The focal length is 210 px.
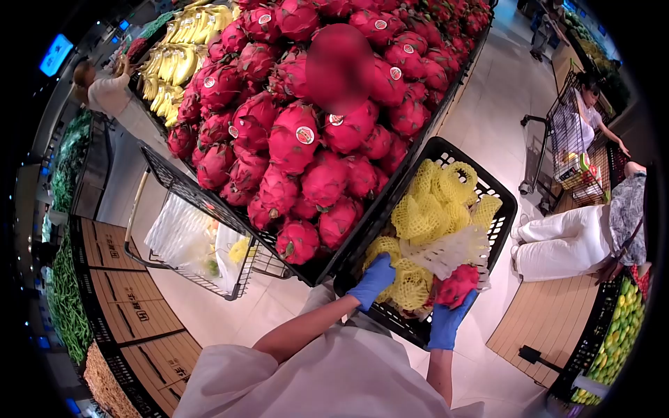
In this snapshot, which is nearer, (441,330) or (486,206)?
(441,330)

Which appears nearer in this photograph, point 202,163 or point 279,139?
point 279,139

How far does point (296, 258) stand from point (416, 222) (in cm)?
27.9

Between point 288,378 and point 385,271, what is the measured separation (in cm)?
29.6

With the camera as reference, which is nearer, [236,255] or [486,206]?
[486,206]

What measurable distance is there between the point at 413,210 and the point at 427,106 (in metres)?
0.30

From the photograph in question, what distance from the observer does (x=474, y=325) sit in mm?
1252

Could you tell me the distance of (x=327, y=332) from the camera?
0.40m

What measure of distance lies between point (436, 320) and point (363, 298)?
0.18 metres

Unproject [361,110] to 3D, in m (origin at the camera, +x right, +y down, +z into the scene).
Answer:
(0.048, -0.175, 0.333)

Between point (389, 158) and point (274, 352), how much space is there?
0.46 meters

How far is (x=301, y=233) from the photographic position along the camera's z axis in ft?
1.25

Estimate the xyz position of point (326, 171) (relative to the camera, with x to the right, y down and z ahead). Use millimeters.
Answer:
(-11, -71, 351)

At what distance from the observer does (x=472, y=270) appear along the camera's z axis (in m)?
0.37

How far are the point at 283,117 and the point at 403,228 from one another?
0.41 metres

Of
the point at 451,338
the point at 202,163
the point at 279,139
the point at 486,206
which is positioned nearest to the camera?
the point at 279,139

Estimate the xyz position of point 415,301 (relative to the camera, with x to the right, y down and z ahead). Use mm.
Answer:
(187, 200, 433)

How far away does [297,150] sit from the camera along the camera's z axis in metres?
0.31

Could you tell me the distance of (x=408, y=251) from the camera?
558 mm

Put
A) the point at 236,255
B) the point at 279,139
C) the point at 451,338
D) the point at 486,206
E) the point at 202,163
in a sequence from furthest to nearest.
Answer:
the point at 236,255
the point at 486,206
the point at 202,163
the point at 451,338
the point at 279,139

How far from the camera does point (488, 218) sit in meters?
0.47

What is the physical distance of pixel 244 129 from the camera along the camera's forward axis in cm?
33.0

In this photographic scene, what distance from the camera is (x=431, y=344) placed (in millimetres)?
365
